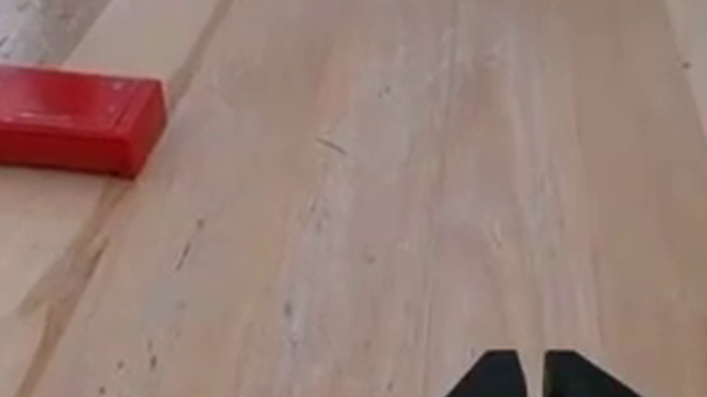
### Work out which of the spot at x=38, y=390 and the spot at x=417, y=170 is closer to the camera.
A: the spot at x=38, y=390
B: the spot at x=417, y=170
A

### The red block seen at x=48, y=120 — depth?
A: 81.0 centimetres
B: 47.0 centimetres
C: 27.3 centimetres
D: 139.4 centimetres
C

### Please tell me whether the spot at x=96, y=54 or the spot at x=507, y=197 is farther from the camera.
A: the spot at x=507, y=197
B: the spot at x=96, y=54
B

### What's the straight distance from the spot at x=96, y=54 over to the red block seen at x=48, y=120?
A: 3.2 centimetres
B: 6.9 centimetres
B

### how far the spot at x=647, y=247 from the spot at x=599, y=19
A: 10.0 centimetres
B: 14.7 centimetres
B

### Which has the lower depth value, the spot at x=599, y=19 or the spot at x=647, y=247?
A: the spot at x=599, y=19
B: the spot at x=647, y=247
B

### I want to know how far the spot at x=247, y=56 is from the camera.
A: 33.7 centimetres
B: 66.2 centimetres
A

